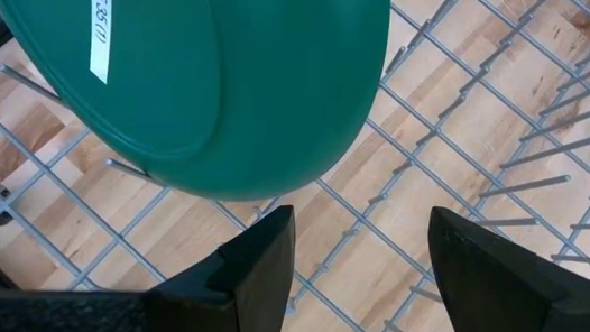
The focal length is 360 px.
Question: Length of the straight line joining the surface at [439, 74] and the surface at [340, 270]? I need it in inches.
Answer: Straight line: 8.2 inches.

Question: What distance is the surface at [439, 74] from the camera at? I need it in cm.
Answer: The camera is 34.4 centimetres from the surface at [439, 74].

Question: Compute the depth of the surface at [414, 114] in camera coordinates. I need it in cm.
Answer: Roughly 33.4 centimetres from the viewpoint.

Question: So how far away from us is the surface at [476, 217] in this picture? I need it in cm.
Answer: 32.2 centimetres or so.

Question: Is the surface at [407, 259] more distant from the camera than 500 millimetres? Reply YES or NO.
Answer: NO

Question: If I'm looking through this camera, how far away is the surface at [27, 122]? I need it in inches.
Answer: Roughly 12.8 inches.

